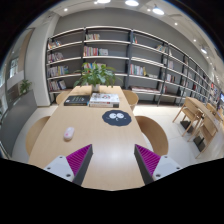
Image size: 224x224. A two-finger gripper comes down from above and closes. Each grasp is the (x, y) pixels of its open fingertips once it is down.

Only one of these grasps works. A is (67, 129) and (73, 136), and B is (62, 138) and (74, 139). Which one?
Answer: B

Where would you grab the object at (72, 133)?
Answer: [[63, 133], [76, 135]]

